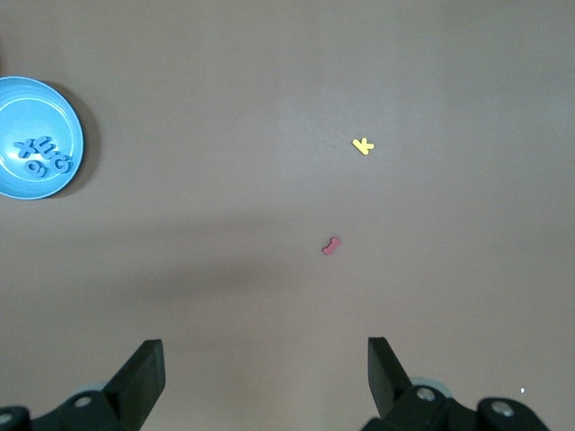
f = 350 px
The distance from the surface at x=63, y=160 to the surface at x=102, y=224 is 12.4 centimeters.
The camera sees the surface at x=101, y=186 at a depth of 60.2 centimeters.
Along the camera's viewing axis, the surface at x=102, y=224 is 61.0 centimeters out.
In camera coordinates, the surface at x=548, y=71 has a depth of 58.8 centimeters.
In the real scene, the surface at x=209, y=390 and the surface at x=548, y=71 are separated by 83.0 centimeters, point to point.
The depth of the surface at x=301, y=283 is 63.0 centimeters.
